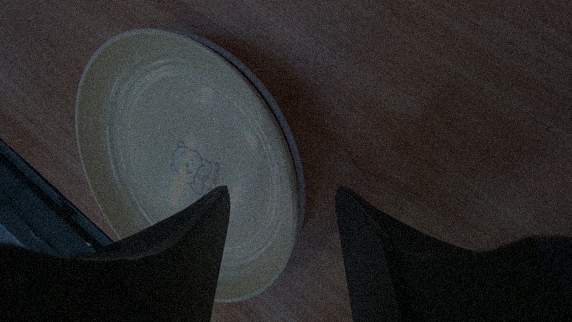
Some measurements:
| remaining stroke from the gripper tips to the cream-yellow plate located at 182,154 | 6.2 centimeters |
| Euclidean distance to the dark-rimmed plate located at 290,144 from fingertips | 3.4 centimeters |
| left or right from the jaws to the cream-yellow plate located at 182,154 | left |
